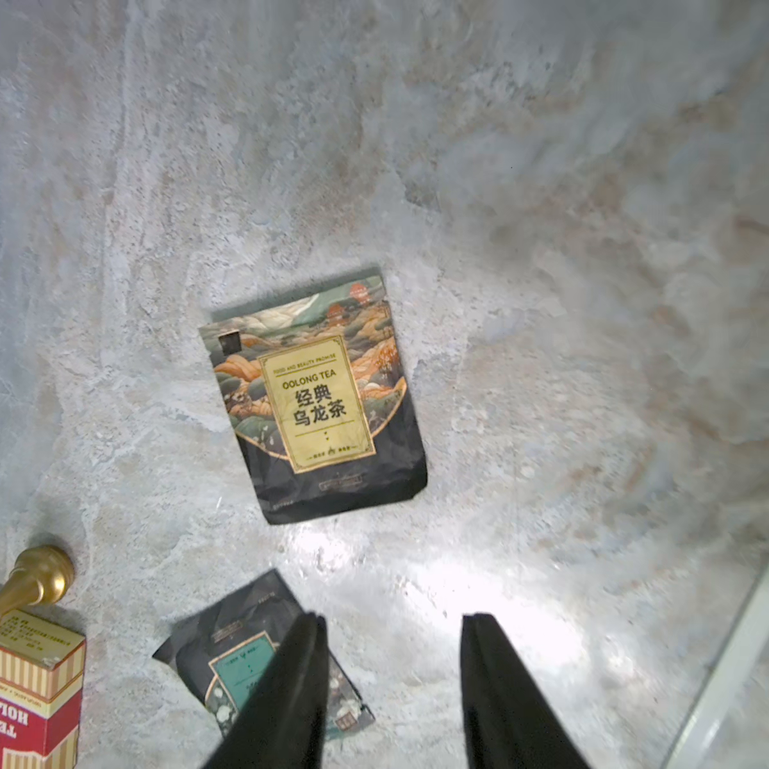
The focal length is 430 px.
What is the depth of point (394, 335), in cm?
17.4
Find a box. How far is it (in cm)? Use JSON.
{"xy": [10, 684], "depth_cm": 22.1}
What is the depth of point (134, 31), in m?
0.17
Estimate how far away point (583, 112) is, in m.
0.15
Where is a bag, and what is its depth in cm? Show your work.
Location: (305, 359)
Edges: (290, 303), (349, 509)
Size in pixels = sqrt((349 - 290)^2 + (509 - 303)^2) = 214 px
Real size ≈ 8.7 cm
Distance = focal length * real size / size in pixels = 430 * 8.7 / 214 = 17.5 cm
